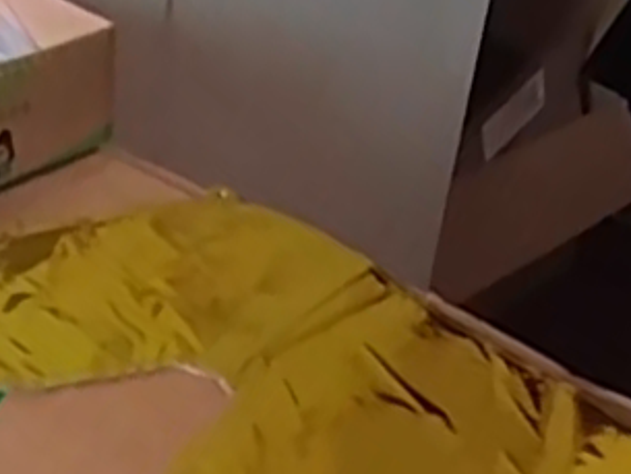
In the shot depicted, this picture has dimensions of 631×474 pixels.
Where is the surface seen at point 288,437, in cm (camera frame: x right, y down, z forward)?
(-1.1, 8.1, 52.1)

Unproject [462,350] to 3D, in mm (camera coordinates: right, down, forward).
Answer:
(67, 52, 592)

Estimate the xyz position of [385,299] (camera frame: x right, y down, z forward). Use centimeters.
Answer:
(3.3, 2.9, 61.2)

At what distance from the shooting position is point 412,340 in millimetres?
586

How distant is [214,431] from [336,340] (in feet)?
0.28

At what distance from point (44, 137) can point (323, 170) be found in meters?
0.77

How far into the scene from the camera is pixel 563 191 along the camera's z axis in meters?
1.95

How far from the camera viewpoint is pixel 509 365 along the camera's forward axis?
0.59 metres

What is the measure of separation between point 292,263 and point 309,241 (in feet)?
0.06

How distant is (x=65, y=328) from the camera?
1.875ft

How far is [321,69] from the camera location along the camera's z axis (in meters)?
1.34

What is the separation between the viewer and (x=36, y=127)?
26.23 inches

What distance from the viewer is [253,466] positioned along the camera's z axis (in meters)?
0.50

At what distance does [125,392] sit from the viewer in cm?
53.8

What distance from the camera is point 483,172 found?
1.84m

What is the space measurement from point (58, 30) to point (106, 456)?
290 mm
